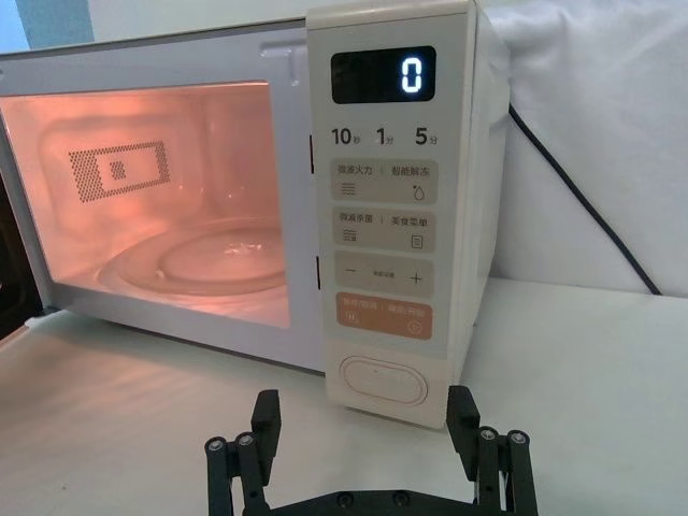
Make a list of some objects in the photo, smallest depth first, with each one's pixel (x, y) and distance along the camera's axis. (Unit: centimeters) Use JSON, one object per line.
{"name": "white microwave oven", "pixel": [320, 191], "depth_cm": 23.7}
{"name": "white cloth", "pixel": [603, 84], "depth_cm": 40.4}
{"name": "black power cord", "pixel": [625, 251], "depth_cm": 45.3}

